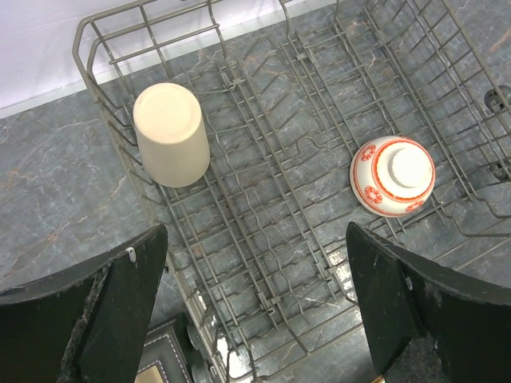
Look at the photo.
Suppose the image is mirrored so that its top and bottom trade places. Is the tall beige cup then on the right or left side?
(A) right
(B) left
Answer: B
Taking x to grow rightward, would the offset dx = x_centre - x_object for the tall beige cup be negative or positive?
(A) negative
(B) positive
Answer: B
